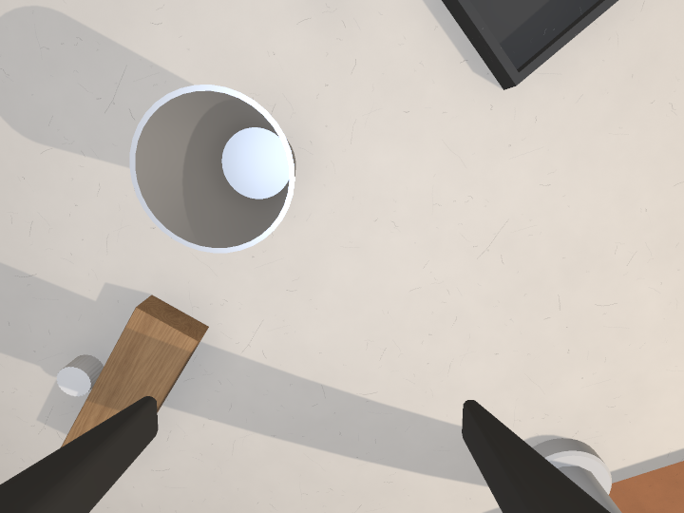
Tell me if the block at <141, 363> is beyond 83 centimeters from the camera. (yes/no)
No.
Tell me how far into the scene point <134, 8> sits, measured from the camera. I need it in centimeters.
29.4 centimeters.
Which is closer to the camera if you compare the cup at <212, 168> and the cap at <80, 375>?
The cup.
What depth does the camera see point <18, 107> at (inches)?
12.4 inches.
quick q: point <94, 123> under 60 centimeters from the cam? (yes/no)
Yes.
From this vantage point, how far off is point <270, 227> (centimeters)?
22.2 centimeters.
